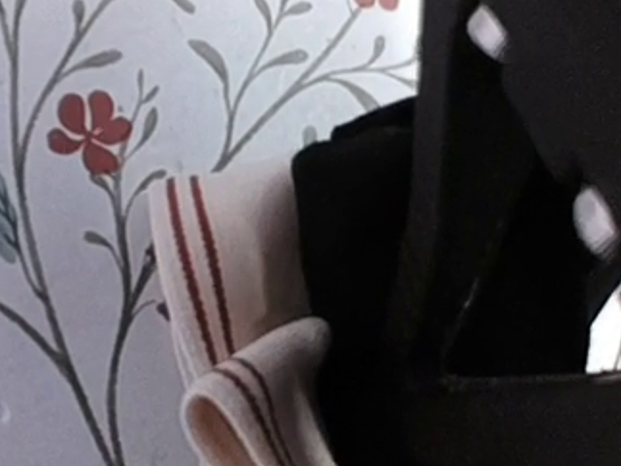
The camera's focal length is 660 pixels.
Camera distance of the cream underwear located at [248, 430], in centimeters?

About 7.3 centimeters

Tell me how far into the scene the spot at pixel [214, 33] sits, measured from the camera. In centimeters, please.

About 12.5 centimeters

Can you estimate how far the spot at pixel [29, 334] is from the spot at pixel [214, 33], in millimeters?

About 66 millimeters

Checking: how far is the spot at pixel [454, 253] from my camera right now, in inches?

About 2.9 inches

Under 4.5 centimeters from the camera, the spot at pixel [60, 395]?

No

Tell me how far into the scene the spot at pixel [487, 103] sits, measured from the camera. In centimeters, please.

About 6.4 centimeters

